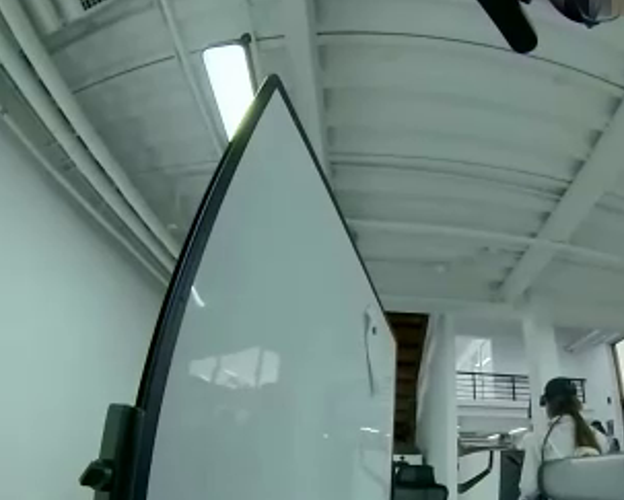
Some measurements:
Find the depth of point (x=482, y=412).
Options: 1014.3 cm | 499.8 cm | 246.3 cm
499.8 cm
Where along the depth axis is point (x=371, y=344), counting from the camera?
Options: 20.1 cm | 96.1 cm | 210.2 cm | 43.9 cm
96.1 cm
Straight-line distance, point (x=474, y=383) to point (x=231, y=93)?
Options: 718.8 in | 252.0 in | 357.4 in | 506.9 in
252.0 in
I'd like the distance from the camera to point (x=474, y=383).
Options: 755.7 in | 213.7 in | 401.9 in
213.7 in
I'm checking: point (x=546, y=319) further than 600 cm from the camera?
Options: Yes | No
No
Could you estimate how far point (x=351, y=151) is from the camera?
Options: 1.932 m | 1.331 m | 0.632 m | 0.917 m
1.932 m
